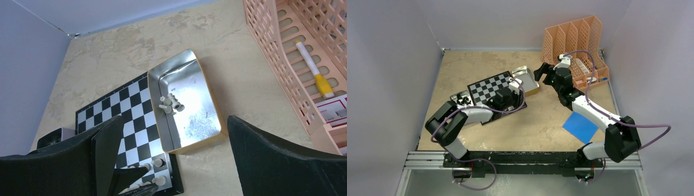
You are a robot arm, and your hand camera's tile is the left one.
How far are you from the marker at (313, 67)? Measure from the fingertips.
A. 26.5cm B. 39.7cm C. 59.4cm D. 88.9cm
A

